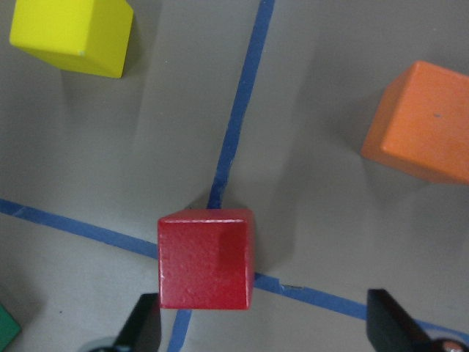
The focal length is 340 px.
Trimming the image upward from its lower edge, which of the green block seen at 10,329 or the yellow block seen at 80,36 is the first to be trimmed off?
Answer:
the green block
If the red block seen at 206,245 and the green block seen at 10,329 are sorted by x with reverse=True, which ends up last, the green block seen at 10,329 or the red block seen at 206,245?
Answer:
the green block
To widen the gap between the red block seen at 206,245 and the green block seen at 10,329, which way in the picture should the red block seen at 206,245 be slid, left or right?
Answer:
right
Someone directly behind the camera, looking where it looks, wants to face the yellow block seen at 80,36. Should they turn left or right?
Answer:
left
